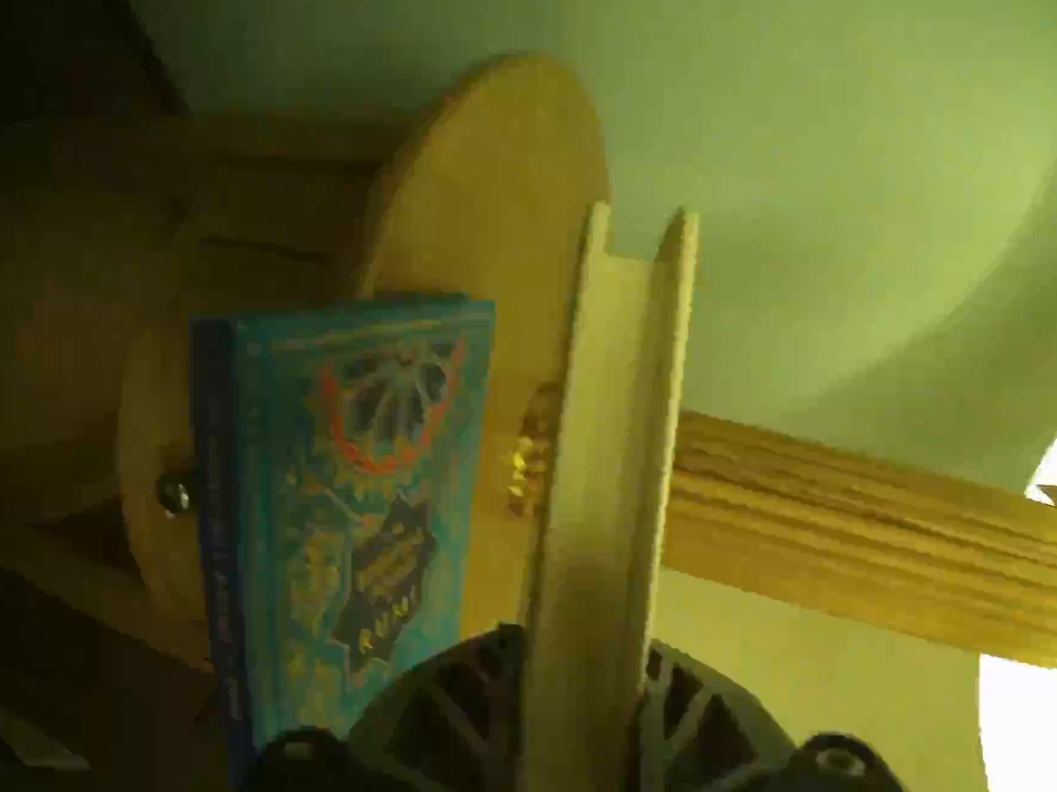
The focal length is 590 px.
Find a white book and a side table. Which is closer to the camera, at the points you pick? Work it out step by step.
White book: pixel (598, 523), depth ~ 10.2 cm
Side table: pixel (499, 163), depth ~ 27.6 cm
Comparison: 10.2 < 27.6
Answer: white book
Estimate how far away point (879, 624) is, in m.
0.393
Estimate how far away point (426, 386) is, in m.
0.226
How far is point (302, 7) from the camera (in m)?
0.530
